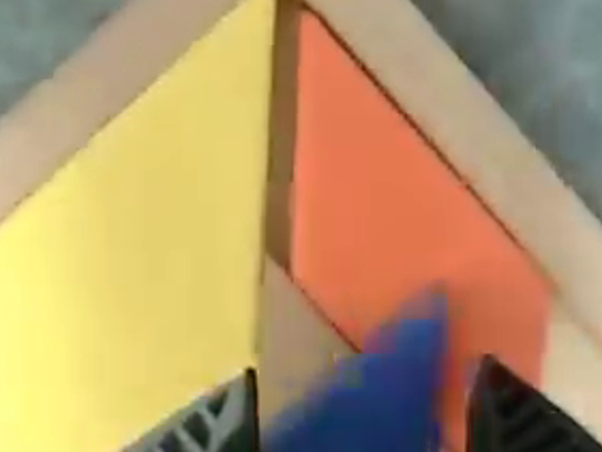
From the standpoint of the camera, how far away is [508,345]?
128 millimetres

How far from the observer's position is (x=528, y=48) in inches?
4.92

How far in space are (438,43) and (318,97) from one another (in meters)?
0.016

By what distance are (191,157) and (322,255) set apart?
0.068ft

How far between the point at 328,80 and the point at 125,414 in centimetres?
5.0

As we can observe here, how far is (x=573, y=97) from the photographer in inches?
4.96

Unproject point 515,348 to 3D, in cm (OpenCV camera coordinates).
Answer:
(2.9, 1.6, 12.8)

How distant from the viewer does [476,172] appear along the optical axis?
0.123 meters

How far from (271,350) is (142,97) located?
0.117ft

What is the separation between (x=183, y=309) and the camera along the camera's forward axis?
0.409 ft

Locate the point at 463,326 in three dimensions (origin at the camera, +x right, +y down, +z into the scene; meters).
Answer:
(0.021, 0.013, 0.127)

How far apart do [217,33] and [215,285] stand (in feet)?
0.103

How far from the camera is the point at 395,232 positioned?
12.5 cm

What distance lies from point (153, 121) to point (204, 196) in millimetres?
11

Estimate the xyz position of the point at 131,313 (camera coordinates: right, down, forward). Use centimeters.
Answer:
(-2.2, 1.1, 12.5)

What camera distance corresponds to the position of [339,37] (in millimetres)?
120

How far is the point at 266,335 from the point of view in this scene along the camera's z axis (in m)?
0.125

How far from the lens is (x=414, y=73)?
4.75 inches
